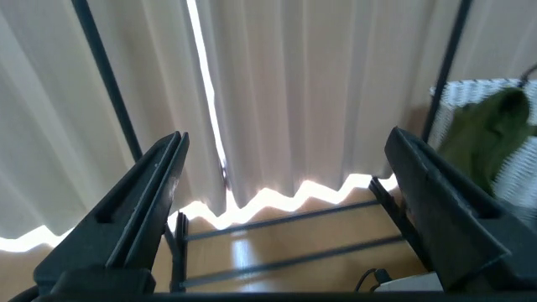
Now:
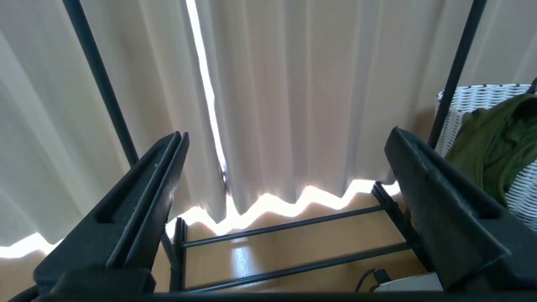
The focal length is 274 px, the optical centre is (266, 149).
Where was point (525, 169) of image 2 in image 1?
[509, 157]
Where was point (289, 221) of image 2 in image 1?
[287, 215]
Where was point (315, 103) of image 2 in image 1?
[312, 99]
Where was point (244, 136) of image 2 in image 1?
[243, 131]
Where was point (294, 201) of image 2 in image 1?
[292, 195]
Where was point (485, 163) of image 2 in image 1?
[473, 153]
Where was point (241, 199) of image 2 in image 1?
[240, 193]
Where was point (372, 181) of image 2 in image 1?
[369, 176]
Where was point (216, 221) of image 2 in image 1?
[217, 215]
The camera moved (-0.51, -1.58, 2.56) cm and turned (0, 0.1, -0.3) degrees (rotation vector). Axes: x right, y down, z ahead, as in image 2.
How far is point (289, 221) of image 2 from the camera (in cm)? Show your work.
Match in image 1: (287, 215)
Lens distortion: small
Corrected for the turn = (287, 215) rotated by (0, -0.1, 0.3) degrees = (286, 215)
Parallax in y = 215 - 221 = -6 px, too small to triangulate
Depth ≈ 95.2 cm
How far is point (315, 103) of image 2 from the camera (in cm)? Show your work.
Match in image 1: (312, 99)
Lens distortion: small
Corrected for the turn = (312, 99) rotated by (0, -0.1, 0.3) degrees = (312, 99)
Parallax in y = 99 - 103 = -4 px, too small to triangulate
Depth ≈ 81.0 cm
